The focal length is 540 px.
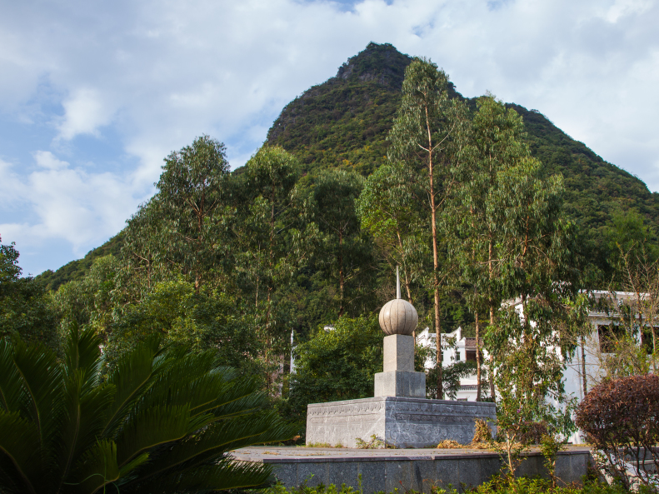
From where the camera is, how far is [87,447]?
11.0 feet

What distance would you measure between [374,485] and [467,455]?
159 centimetres

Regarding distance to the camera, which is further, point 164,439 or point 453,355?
point 453,355

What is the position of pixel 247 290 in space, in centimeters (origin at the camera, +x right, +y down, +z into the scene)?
(-350, 185, 2316)

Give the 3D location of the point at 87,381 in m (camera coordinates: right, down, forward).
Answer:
(-1.62, 0.90, 3.72)

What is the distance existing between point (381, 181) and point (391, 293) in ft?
20.2

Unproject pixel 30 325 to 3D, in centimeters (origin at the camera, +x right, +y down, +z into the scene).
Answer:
(-1161, 305, 2173)

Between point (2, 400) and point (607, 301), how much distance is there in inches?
788

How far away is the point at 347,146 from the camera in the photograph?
46.3 meters

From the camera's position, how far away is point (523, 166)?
21126mm

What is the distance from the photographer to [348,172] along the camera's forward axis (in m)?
28.3

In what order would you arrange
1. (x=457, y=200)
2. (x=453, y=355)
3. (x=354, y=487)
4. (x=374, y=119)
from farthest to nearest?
(x=374, y=119)
(x=453, y=355)
(x=457, y=200)
(x=354, y=487)

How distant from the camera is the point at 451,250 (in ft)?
68.4

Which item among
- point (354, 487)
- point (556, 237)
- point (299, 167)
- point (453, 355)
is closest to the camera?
point (354, 487)

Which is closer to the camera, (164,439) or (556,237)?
(164,439)

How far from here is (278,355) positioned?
2137 centimetres

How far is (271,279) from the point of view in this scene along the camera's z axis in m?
23.0

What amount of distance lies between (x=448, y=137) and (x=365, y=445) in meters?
16.9

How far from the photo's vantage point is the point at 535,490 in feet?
18.1

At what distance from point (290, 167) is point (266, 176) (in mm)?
1237

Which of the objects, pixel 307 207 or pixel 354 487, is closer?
pixel 354 487

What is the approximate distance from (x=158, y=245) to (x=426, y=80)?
13.6m

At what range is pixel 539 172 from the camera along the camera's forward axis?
21.8 meters
